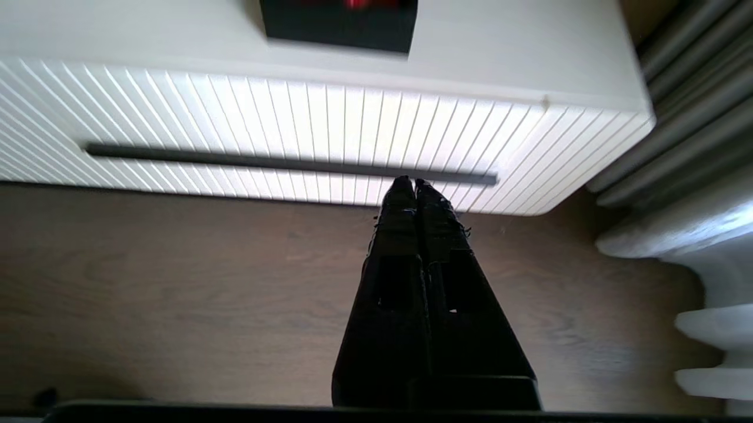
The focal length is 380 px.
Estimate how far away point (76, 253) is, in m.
0.746
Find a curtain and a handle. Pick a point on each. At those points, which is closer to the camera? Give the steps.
Curtain: pixel (695, 194), depth: about 67.9 cm
Handle: pixel (289, 163), depth: about 53.4 cm
Depths: 53.4 < 67.9
Closer: handle
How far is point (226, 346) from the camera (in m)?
0.703
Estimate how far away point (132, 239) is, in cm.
76.4
